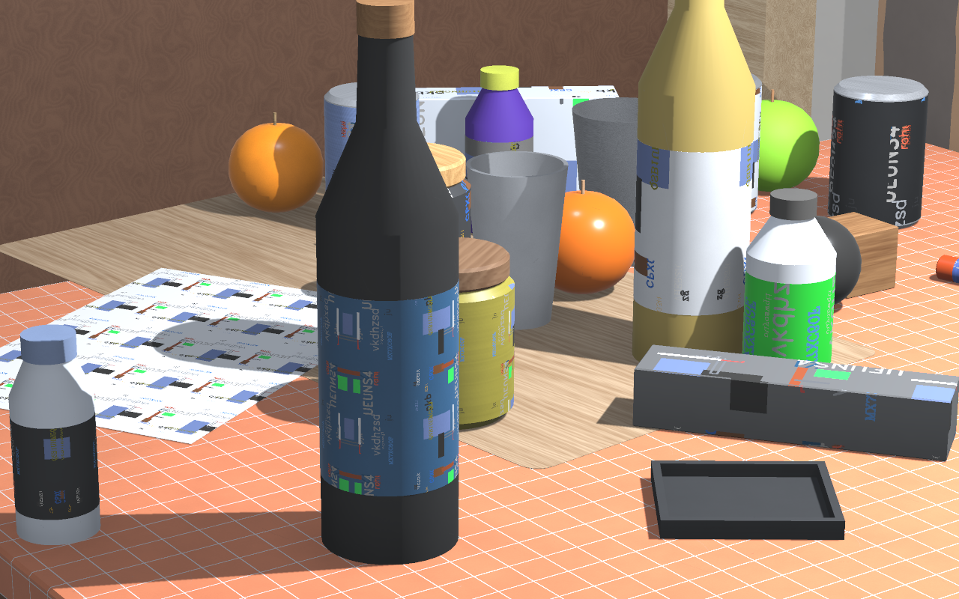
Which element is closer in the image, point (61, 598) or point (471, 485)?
point (61, 598)

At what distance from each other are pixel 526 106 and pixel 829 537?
63.4cm

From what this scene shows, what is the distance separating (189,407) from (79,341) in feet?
0.513

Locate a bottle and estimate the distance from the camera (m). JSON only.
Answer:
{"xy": [388, 319], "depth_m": 1.271}

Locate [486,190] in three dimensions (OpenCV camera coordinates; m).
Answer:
(0.005, -0.074, 1.655)

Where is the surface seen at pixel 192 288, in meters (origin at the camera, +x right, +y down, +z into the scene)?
(-0.209, -0.008, 1.774)

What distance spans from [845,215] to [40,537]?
71.2 centimetres

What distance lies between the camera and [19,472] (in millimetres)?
1332

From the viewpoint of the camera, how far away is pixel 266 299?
1751 millimetres

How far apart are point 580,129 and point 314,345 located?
0.287 meters

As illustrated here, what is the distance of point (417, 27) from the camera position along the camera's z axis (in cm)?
232.1

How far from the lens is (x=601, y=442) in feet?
4.878

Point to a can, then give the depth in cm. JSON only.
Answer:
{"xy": [878, 148], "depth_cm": 189.8}

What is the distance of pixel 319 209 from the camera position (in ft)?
4.219

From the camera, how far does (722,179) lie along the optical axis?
61.71 inches

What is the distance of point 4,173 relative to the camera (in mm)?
2114

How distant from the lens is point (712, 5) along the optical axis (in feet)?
5.096

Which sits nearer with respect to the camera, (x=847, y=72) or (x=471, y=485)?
(x=471, y=485)

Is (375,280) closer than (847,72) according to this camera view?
Yes
